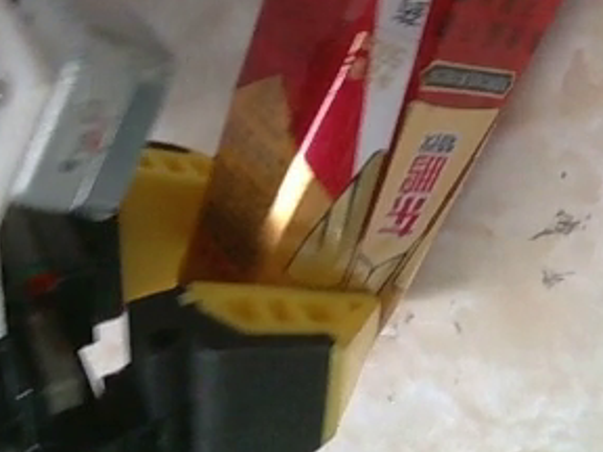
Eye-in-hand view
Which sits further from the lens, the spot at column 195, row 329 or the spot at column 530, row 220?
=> the spot at column 530, row 220
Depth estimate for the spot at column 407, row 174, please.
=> ~0.216 m
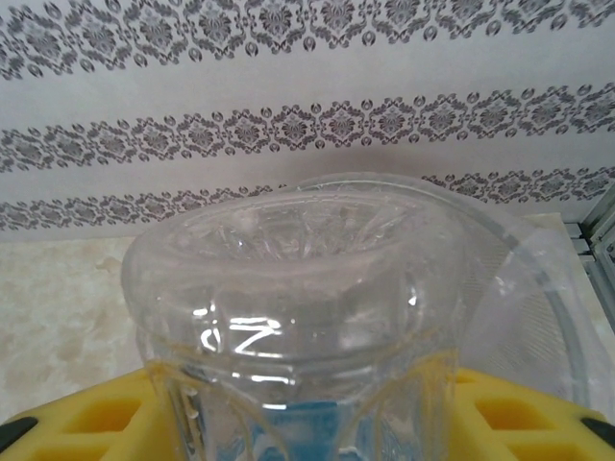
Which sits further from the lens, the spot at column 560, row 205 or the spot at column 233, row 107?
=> the spot at column 560, row 205
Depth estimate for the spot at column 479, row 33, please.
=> ~0.367 m
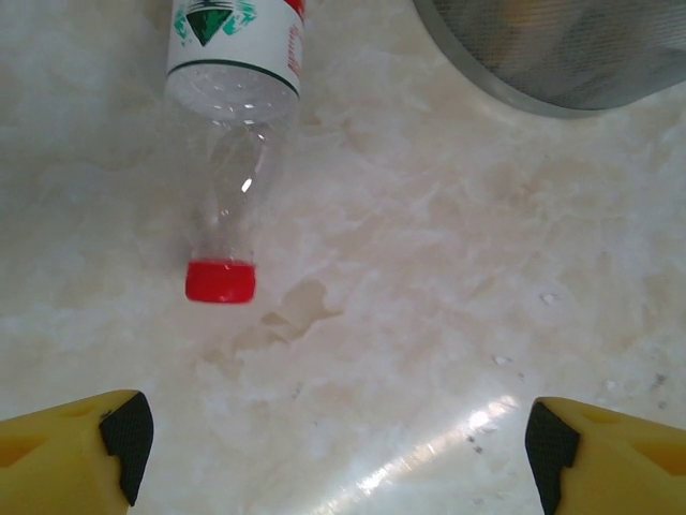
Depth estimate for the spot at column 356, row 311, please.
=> ~0.244 m
